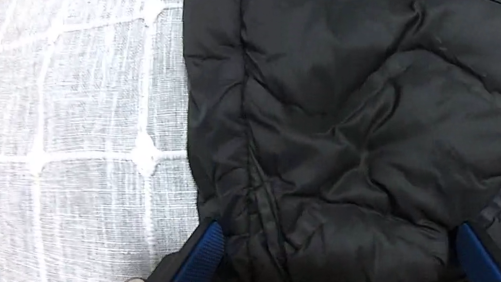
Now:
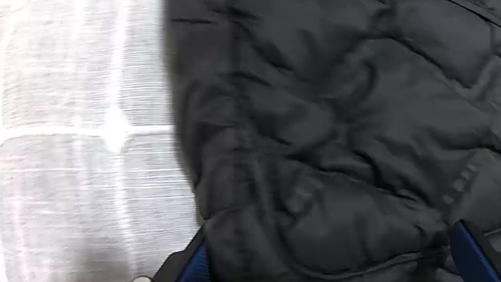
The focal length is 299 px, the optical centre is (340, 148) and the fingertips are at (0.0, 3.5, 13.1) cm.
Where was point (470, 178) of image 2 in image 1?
out of view
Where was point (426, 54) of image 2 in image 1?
[463, 64]
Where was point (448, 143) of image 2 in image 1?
[480, 167]
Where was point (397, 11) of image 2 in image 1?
[428, 18]
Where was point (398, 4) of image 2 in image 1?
[428, 10]
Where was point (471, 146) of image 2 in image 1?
out of view
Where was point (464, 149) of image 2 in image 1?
[500, 174]
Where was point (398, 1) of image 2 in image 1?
[428, 6]
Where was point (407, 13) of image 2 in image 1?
[440, 19]
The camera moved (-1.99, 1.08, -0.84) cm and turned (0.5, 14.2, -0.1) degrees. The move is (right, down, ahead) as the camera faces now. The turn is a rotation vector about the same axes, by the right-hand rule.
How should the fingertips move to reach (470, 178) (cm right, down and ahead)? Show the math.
Match in image 1: out of view, so can't triangulate
Depth by eye ≈ 14.7 cm
Right of the camera ≈ 6.9 cm
Down from the camera ≈ 1.6 cm
Offset = (right, down, depth) - fingertips = (6.9, 1.6, 14.7) - (0.0, 3.5, 13.1) = (6.9, -1.9, 1.6) cm
Between the fingers? no
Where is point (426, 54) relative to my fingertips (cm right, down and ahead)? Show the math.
Match in image 1: (463, 64)
Lens distortion: too large to triangulate
Depth by eye ≈ 15.1 cm
Right of the camera ≈ 4.6 cm
Down from the camera ≈ -5.1 cm
Offset = (right, down, depth) - fingertips = (4.6, -5.1, 15.1) - (0.0, 3.5, 13.1) = (4.6, -8.6, 2.0) cm
Between the fingers? no
